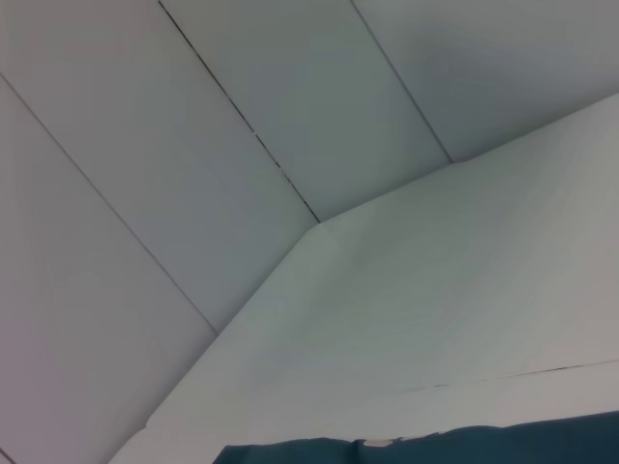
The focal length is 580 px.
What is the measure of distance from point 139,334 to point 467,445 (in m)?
0.68

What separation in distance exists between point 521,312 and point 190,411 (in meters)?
0.52

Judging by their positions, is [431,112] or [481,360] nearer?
[481,360]

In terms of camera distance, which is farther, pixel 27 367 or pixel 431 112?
pixel 431 112

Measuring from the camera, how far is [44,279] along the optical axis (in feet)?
2.98

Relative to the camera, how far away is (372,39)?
1030mm

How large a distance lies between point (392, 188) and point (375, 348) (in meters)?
0.57

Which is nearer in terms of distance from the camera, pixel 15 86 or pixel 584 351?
pixel 584 351

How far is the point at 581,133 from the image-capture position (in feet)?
2.71

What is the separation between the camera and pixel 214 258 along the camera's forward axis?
3.724 ft

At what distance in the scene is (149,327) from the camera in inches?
39.76

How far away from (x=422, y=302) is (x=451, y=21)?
0.50 m

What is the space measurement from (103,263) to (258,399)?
397mm

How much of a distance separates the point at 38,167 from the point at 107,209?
126 millimetres

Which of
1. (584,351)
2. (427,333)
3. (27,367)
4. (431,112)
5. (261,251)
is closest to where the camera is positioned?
(584,351)

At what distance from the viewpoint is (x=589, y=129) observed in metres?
0.82

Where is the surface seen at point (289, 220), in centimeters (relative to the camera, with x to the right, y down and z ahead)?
(-5.6, -3.1, 130.0)

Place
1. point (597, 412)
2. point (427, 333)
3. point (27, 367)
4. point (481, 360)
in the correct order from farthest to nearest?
point (27, 367) > point (427, 333) > point (481, 360) > point (597, 412)

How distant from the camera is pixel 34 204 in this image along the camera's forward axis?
0.93 m

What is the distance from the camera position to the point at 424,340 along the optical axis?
61.9cm

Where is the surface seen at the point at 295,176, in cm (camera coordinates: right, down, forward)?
(-4.4, -13.0, 130.0)

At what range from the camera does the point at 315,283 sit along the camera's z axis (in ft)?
3.25

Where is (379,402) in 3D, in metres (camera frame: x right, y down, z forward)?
(0.063, 0.164, 0.572)
